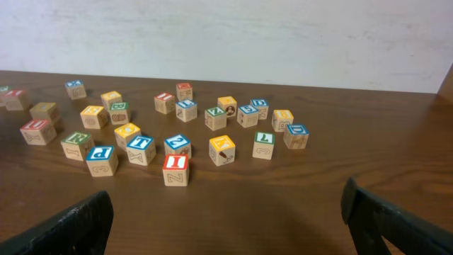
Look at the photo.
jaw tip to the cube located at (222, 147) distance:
0.234 meters.
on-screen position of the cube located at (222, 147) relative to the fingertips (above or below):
Above.
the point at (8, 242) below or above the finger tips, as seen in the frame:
Below.
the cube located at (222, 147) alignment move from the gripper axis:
Left: 0.004 meters, down: 0.093 meters.
